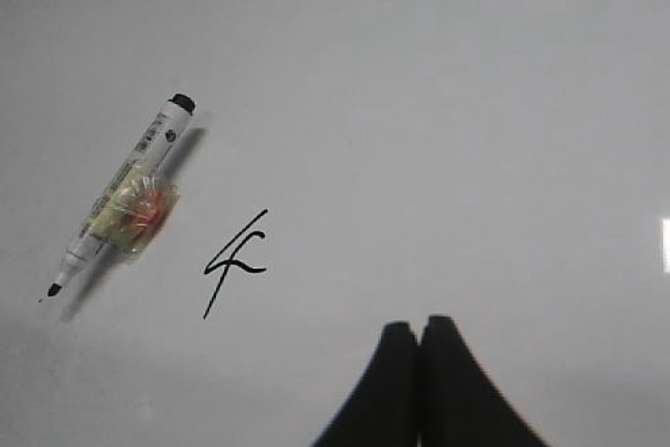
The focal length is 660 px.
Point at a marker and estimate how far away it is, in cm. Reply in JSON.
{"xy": [169, 123], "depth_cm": 38.7}
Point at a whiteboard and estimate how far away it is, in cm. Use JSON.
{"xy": [470, 87], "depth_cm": 33.0}
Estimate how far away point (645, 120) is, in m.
0.281
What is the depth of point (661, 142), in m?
0.274
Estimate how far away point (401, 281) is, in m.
0.293
